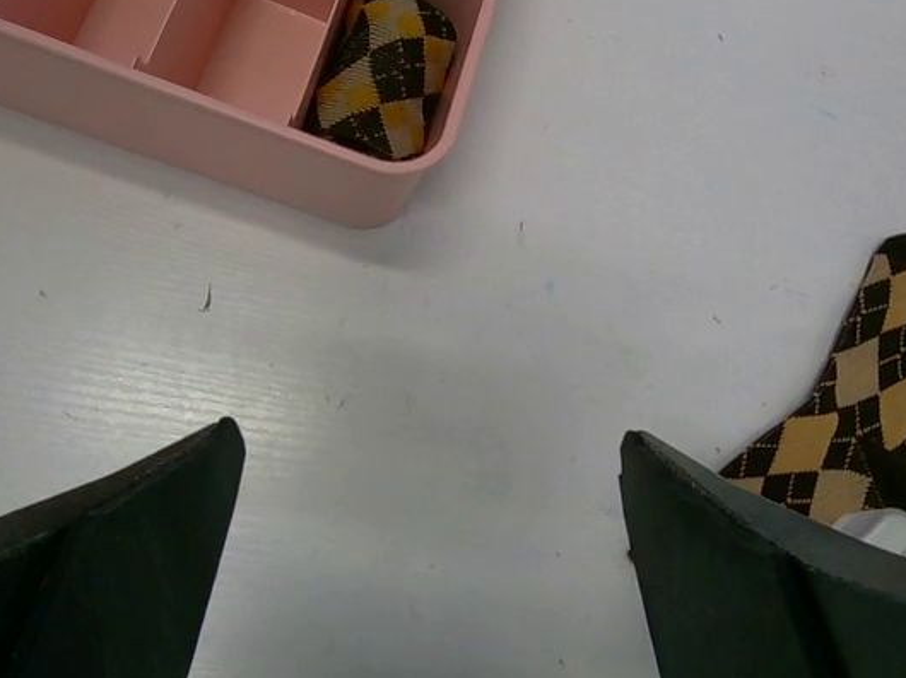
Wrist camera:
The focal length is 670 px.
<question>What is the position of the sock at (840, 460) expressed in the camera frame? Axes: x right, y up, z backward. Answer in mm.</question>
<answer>[221, -56, -382]</answer>
